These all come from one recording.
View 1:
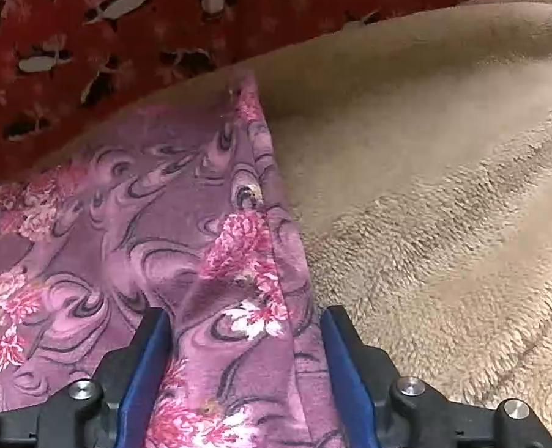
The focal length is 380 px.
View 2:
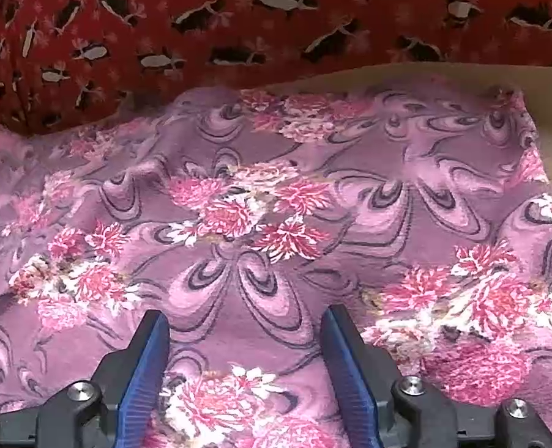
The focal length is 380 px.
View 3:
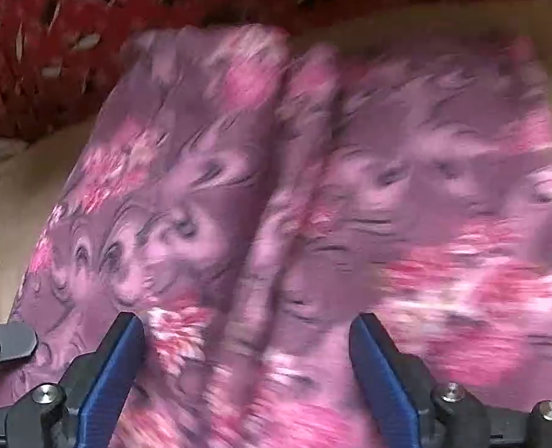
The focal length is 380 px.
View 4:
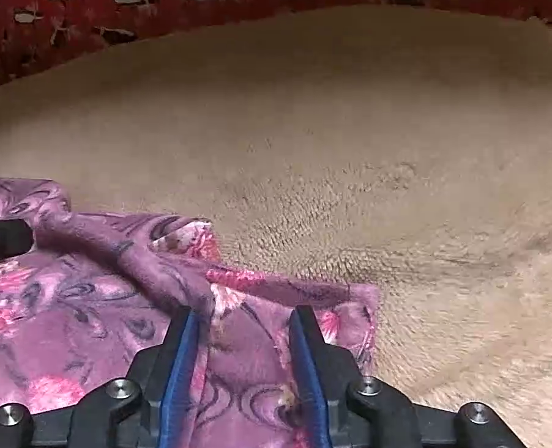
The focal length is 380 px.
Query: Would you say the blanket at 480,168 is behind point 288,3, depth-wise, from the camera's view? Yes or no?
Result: No.
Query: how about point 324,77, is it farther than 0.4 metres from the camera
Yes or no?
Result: No.
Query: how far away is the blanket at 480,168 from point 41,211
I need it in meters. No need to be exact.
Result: 0.20
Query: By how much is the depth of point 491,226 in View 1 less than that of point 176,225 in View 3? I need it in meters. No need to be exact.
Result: 0.03
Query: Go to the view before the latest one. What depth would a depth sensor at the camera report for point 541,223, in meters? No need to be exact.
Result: 0.10
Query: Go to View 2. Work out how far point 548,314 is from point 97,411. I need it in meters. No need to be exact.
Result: 0.12
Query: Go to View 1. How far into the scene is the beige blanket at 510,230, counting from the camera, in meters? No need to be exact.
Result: 0.10
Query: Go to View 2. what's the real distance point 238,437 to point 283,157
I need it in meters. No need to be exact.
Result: 0.12
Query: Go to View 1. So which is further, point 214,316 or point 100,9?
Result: point 100,9
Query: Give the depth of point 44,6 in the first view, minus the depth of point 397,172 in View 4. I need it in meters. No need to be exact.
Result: 0.05
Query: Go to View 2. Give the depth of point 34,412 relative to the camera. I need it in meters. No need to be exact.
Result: 0.07
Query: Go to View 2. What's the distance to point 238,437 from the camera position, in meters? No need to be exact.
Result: 0.09
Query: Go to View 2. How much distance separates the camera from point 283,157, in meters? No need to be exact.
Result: 0.17
